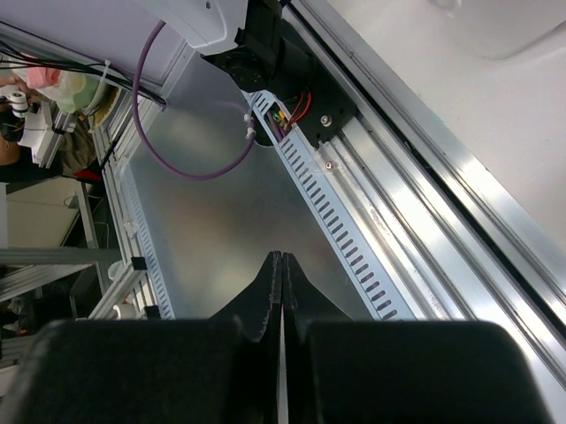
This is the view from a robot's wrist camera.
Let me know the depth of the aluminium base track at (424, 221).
Maybe 0.336 m.
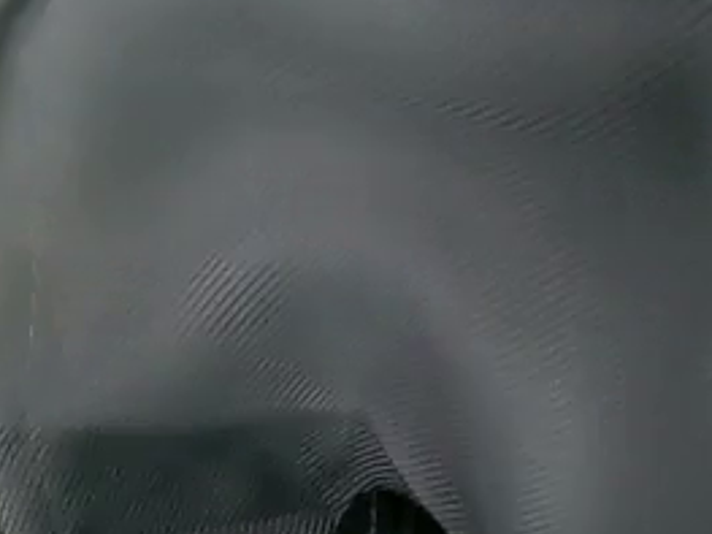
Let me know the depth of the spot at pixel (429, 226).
Maybe 0.139 m.
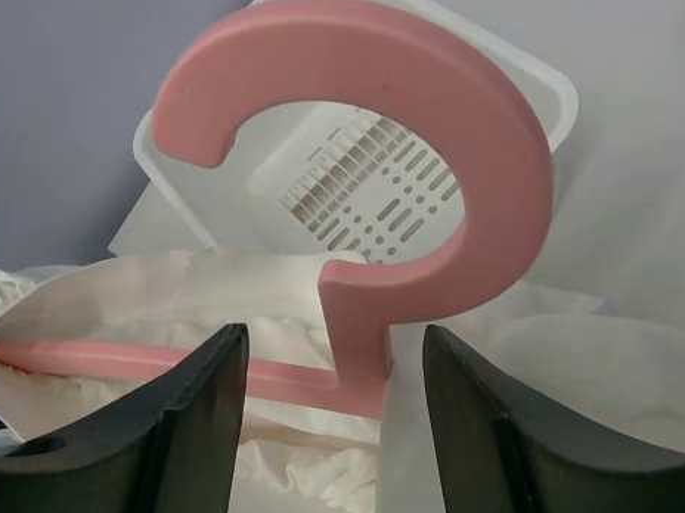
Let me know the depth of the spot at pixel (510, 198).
Maybe 0.104 m.
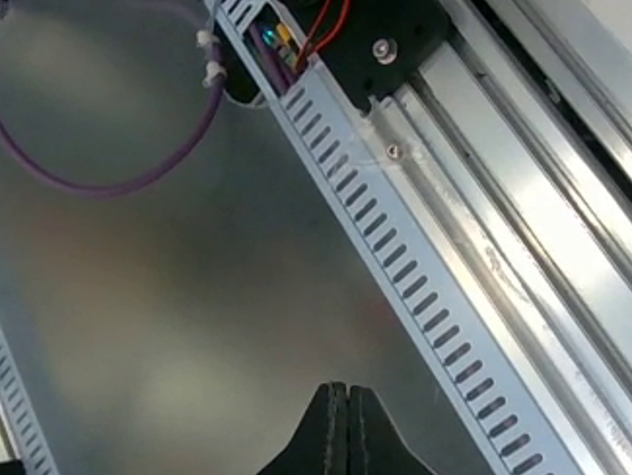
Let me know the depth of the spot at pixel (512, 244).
Maybe 0.378 m.
